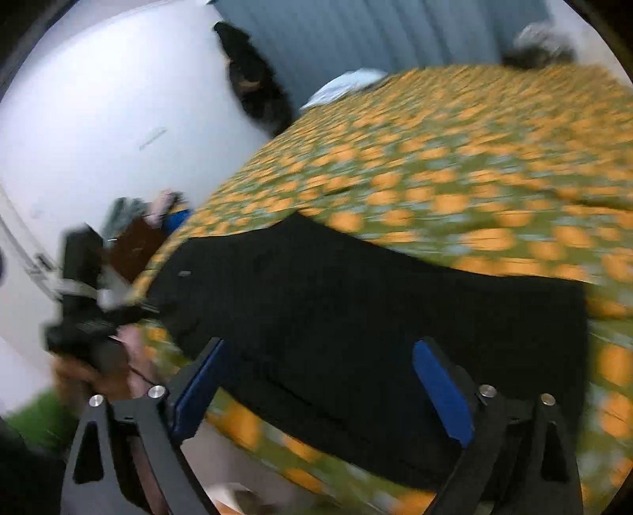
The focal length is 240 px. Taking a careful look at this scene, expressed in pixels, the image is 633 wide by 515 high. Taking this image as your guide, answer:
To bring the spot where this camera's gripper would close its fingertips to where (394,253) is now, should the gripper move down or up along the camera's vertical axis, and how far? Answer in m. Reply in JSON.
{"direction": "up", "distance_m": 0.054}

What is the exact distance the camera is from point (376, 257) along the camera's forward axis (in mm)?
224

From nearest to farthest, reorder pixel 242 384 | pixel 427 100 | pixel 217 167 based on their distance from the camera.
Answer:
pixel 242 384, pixel 427 100, pixel 217 167

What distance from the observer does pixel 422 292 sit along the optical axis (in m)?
0.181

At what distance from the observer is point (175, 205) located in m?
1.543

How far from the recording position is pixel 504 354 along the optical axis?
0.122 metres

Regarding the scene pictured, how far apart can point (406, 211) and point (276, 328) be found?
0.189 m

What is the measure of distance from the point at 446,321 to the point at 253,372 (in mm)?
162

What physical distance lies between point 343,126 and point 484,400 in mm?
685

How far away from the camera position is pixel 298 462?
135mm

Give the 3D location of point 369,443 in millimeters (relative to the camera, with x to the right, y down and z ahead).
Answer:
(32, 108, 125)

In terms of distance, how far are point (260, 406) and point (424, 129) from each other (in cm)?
51.9

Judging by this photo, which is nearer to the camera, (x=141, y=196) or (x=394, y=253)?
(x=394, y=253)

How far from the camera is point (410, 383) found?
0.460 ft

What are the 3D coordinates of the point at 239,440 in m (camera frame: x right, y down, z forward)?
(-0.067, 0.141, 0.160)

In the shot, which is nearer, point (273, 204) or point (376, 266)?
point (376, 266)

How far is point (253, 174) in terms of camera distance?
58.1 centimetres

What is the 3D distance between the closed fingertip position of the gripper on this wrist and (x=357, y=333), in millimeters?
60

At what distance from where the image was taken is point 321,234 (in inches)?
10.90

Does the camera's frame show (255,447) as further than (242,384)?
No

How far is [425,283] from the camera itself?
0.607ft

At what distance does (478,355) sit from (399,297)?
3.10 inches

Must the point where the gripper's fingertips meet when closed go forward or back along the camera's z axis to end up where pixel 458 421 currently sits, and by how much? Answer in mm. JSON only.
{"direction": "back", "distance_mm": 69}

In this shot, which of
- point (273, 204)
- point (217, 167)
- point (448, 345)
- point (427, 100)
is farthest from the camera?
point (217, 167)

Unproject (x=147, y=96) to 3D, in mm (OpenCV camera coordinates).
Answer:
(-1485, -1513, 1276)

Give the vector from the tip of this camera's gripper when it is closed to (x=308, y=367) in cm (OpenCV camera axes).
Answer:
(-1.0, 3.7, 4.8)

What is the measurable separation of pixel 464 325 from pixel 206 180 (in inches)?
93.34
